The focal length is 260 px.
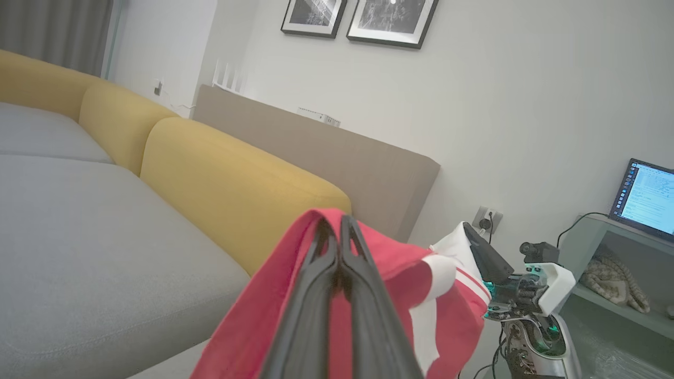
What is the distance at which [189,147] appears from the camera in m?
1.157

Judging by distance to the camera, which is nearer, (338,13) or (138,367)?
(138,367)

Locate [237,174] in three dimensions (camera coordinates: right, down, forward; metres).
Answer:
(-0.375, -0.100, 0.974)

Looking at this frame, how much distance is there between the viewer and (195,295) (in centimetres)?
64.8

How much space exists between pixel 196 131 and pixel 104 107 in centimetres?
103.4

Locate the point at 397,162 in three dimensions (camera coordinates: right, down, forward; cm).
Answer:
(22.8, -14.4, 96.3)

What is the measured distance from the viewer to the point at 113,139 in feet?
5.051

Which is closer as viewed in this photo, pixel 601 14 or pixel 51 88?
pixel 601 14

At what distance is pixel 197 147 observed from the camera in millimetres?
1133

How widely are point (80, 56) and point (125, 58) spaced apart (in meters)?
0.607

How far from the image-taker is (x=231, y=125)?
1489 millimetres

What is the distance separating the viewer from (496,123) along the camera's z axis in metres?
1.027

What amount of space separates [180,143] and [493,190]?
1.389 metres

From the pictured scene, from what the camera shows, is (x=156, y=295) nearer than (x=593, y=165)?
Yes

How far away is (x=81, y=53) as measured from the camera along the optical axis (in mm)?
2447

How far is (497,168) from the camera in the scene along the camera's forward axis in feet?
3.345

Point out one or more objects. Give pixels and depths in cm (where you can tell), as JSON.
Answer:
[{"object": "garment", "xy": [253, 320]}, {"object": "laptop", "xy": [645, 198]}, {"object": "yellow backrest", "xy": [227, 184], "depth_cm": 99.1}]

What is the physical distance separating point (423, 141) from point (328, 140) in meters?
0.434
